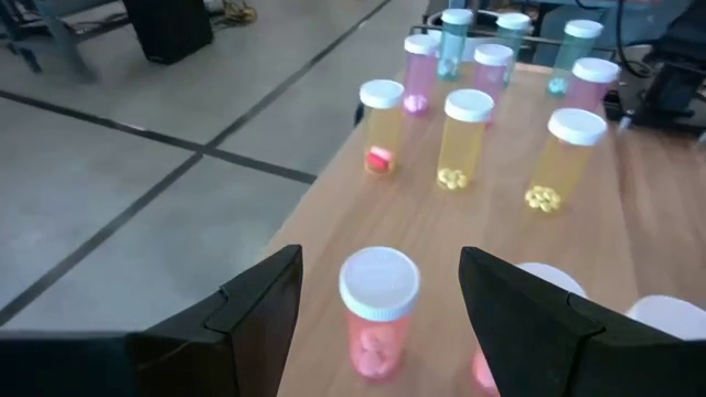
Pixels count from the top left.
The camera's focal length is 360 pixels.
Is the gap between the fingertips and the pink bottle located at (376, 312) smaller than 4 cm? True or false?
true
